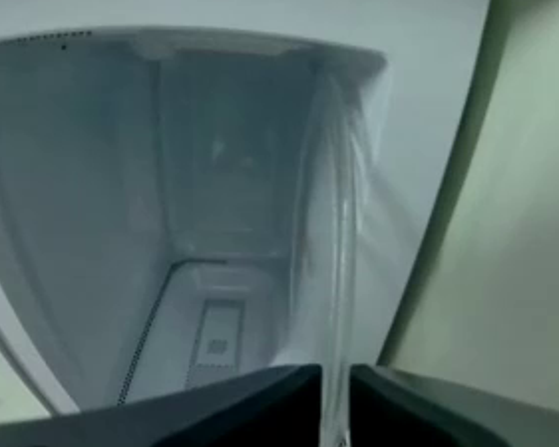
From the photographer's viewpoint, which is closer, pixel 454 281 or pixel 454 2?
pixel 454 2

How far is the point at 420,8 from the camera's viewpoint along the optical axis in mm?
76

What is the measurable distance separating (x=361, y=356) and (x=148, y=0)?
195 millimetres

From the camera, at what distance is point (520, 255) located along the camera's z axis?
8.4cm

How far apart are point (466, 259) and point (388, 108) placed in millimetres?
72

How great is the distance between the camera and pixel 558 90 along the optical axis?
0.215ft

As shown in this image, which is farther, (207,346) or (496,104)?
(207,346)

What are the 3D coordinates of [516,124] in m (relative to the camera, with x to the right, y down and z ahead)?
(0.084, -0.036, 0.084)

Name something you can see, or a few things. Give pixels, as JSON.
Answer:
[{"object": "clear glass turntable plate", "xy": [339, 231]}]

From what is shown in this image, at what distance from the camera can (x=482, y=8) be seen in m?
0.073

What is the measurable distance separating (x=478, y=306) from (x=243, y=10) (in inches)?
5.46

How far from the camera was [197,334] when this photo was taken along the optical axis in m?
0.352

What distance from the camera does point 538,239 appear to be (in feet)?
0.252

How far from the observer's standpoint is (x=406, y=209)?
0.118 meters

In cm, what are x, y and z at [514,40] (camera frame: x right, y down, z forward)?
(8.4, -6.9, 7.9)

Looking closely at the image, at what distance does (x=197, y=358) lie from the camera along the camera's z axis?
0.326 meters

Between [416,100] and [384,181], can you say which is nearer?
[416,100]

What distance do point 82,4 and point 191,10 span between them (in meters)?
0.036
